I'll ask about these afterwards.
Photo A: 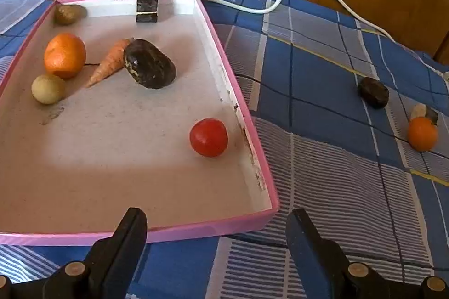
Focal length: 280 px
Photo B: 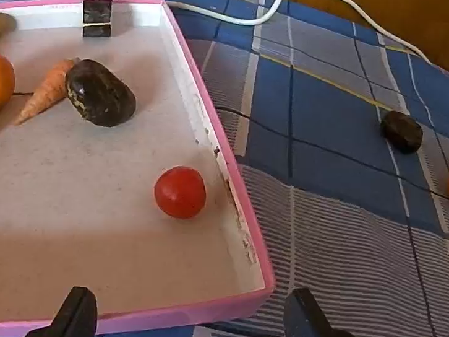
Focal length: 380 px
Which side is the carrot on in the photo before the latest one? left
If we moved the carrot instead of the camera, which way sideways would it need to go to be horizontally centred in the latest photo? right
